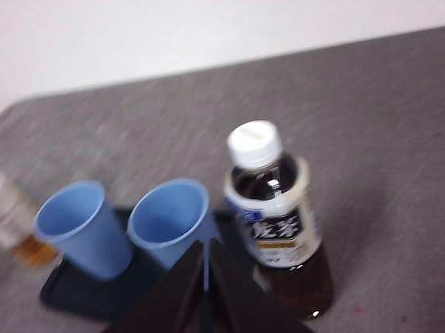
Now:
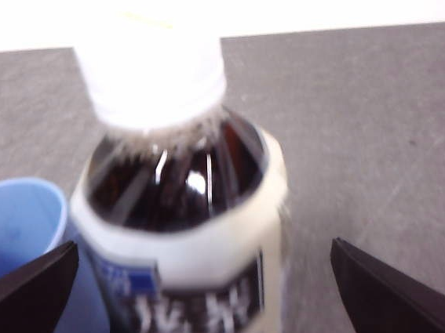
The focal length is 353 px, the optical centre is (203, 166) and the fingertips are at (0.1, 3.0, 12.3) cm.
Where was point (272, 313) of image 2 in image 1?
[307, 229]
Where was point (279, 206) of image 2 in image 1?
[305, 187]
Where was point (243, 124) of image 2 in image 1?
[289, 159]
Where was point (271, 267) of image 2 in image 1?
[304, 210]
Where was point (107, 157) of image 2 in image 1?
[238, 175]
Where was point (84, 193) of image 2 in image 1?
[232, 187]
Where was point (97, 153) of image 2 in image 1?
[233, 173]
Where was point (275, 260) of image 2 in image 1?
[306, 208]
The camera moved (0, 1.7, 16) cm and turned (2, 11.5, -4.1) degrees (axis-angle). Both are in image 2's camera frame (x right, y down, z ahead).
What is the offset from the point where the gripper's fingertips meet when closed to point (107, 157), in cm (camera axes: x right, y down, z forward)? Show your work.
Match in image 1: (238, 175)
Lens distortion: small
With the camera's turn undone = (238, 175) rotated by (-2, -11.5, 4.1) degrees = (166, 187)
Shift in x = 166 - 107 = 59 px
Pixels from centre = 166 - 203 = -37 px
Depth = (focal length * move right - pixels from centre * move ahead) / shift = (353 * 0 - (-37) * 16) / 59 = (0 - (-592)) / 59 = 592 / 59 = 10.0 cm
Right of the camera = (x - centre x) * depth / focal length = (107 - 203) * 10.0 / 353 = -2.7 cm
Down from the camera = (y - centre y) * depth / focal length = (157 - 166) * 10.0 / 353 = -0.3 cm
Offset = (right, down, depth) - fingertips = (-2.7, -0.3, 10.0) - (0.1, 3.0, 12.3) = (-2.8, -3.3, -2.3) cm
Is that point where the fingertips would close? no
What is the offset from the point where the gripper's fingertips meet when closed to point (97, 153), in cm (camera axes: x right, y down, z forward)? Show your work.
Match in image 1: (233, 173)
Lens distortion: small
With the camera's turn undone = (233, 173) rotated by (-2, -11.5, 4.1) degrees = (161, 185)
Shift in x = 161 - 97 = 64 px
Pixels from centre = 161 - 203 = -42 px
Depth = (focal length * move right - pixels from centre * move ahead) / shift = (353 * 0 - (-42) * 16) / 64 = (0 - (-672)) / 64 = 672 / 64 = 10.5 cm
Right of the camera = (x - centre x) * depth / focal length = (97 - 203) * 10.5 / 353 = -3.2 cm
Down from the camera = (y - centre y) * depth / focal length = (153 - 166) * 10.5 / 353 = -0.4 cm
Offset = (right, down, depth) - fingertips = (-3.2, -0.4, 10.5) - (0.1, 3.0, 12.3) = (-3.3, -3.4, -1.8) cm
Is that point where the fingertips would close? no
